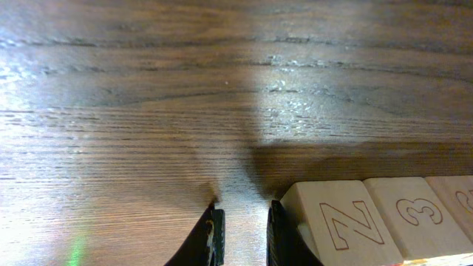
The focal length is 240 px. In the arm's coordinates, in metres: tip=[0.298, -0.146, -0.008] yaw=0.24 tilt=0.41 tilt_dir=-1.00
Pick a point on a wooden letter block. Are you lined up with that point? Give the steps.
Wooden letter block: pixel (452, 188)
Going straight down, the gripper lands at: (232, 208)
Error right in the picture ≈ 0.089 m
Error up in the picture ≈ 0.008 m
Picture right, in the arm's axes = (cos(yaw), sin(yaw)) = (cos(0.24), sin(0.24)) = (0.971, 0.238)
Picture up, in the arm's axes = (-sin(yaw), cos(yaw)) = (-0.238, 0.971)
Move = error right * picture right + error up * picture up = 0.089 * (0.971, 0.238) + 0.008 * (-0.238, 0.971) = (0.085, 0.029) m
New position = tip + move = (0.298, -0.146) + (0.085, 0.029) = (0.383, -0.117) m
Length of the move = sqrt(0.085^2 + 0.029^2) = 0.090 m
Lined up (within 0.02 m)? 0.090 >= 0.02, so no
